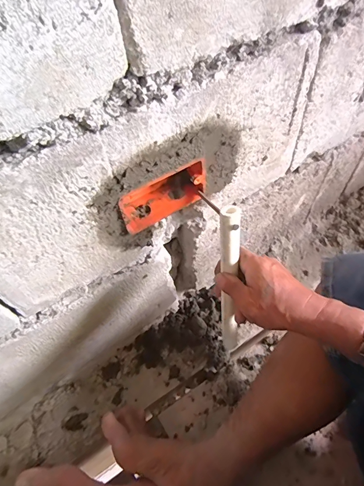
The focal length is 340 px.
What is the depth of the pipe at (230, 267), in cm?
41.7
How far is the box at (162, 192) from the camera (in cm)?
39.2
